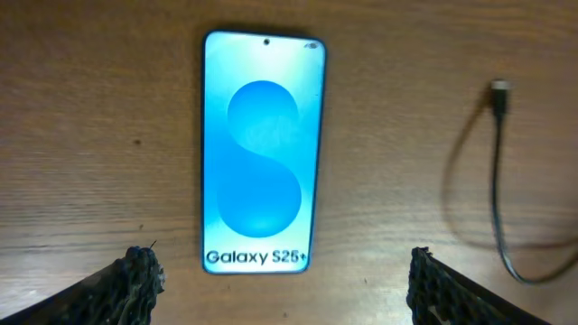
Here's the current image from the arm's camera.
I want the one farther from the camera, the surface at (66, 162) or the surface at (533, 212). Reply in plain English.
Probably the surface at (533, 212).
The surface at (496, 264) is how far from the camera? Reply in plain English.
Its depth is about 9.8 inches.
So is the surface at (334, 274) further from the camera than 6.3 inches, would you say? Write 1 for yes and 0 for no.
1
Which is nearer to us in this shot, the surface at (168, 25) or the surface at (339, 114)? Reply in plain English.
The surface at (168, 25) is nearer.
